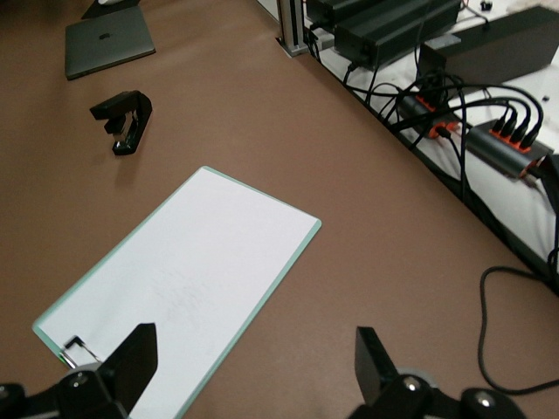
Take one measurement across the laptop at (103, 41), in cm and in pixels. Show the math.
True size ≈ 21.2 cm
Edge pixels: (65, 54), (147, 28)
Size in pixels = √((147 − 65)² + (54 − 28)²) = 86 px
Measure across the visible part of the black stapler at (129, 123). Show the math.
True size ≈ 8.1 cm
Edge pixels: (114, 96), (139, 140)
Size in pixels = √((139 − 114)² + (140 − 96)²) = 51 px
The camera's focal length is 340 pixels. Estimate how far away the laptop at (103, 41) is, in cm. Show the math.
Distance = focal length × true size / size in pixels = 340 × 21.2 / 86 = 83.8 cm
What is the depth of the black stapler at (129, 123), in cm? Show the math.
Distance = focal length × true size / size in pixels = 340 × 8.1 / 51 = 54.0 cm
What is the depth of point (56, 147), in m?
0.619
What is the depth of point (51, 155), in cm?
60.8
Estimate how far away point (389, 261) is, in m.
0.399
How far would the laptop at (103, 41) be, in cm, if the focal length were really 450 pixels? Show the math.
Distance = focal length × true size / size in pixels = 450 × 21.2 / 86 = 110.9 cm
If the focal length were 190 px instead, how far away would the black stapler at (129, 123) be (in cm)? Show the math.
Distance = focal length × true size / size in pixels = 190 × 8.1 / 51 = 30.2 cm
